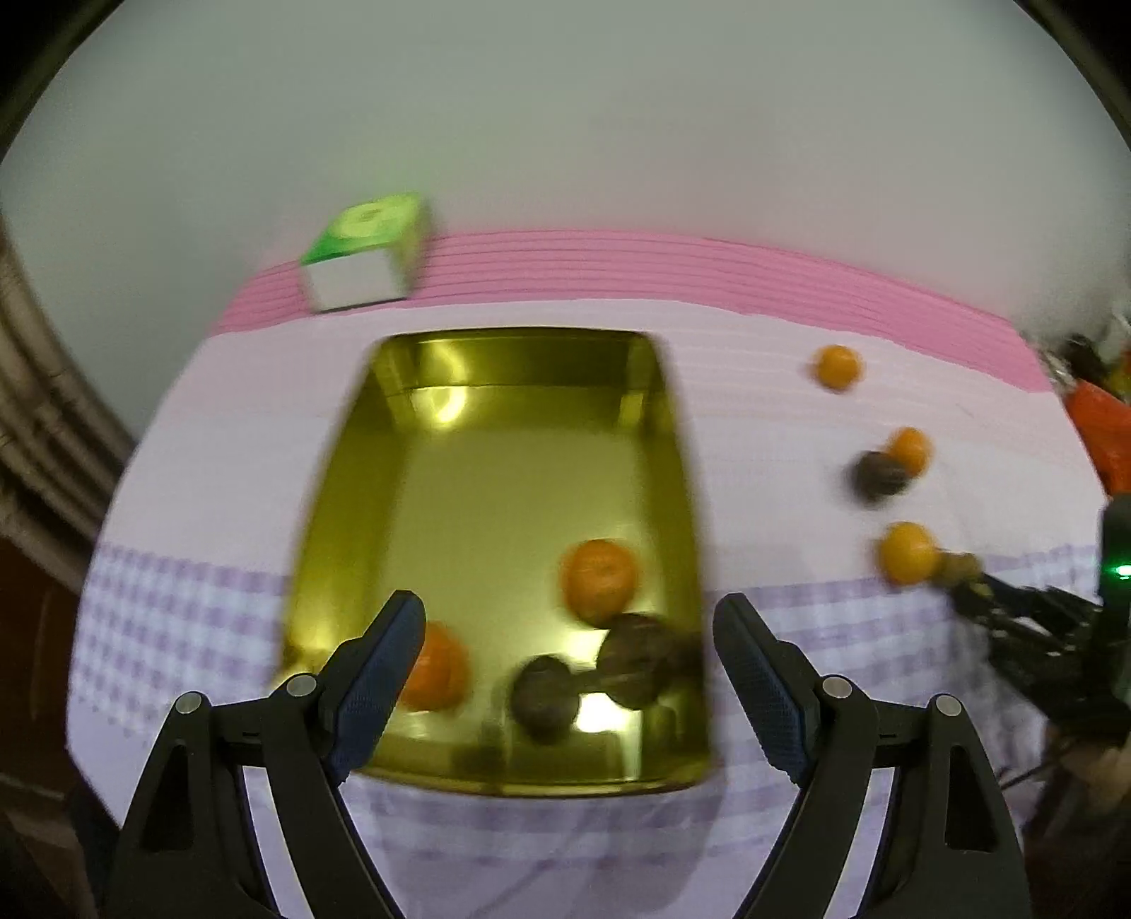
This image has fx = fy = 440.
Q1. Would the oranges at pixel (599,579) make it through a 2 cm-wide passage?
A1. Nope

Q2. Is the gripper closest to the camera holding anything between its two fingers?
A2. No, its two fingers are open with nothing gripped between them.

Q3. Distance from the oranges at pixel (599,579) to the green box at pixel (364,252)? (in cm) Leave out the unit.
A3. 32.3

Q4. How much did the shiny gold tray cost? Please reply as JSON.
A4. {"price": null, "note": "The photo doesn't show what the tray cost, so I can't tell."}

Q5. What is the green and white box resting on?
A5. It is resting on the pink striped part of the cloth, near the back edge of the table.

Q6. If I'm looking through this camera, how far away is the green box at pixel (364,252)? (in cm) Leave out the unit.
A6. 30.5

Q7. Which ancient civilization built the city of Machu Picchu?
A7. Machu Picchu was built by the Inca civilization in the 15th century.

